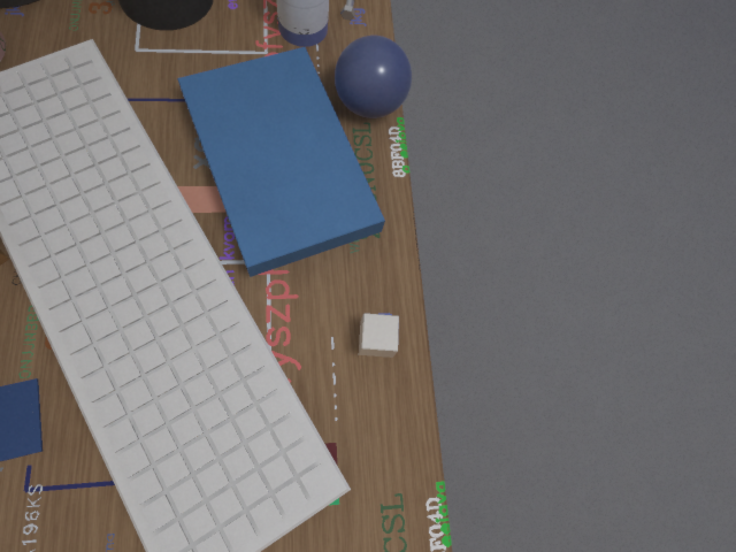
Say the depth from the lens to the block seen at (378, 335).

approximately 14.8 inches

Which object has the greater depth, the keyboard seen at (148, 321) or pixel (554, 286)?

pixel (554, 286)

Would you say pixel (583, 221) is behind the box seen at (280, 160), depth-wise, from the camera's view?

yes

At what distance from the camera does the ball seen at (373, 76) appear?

approximately 16.2 inches

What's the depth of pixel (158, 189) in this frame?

approximately 16.0 inches

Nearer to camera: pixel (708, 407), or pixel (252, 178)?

pixel (252, 178)

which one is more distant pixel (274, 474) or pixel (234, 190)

pixel (234, 190)

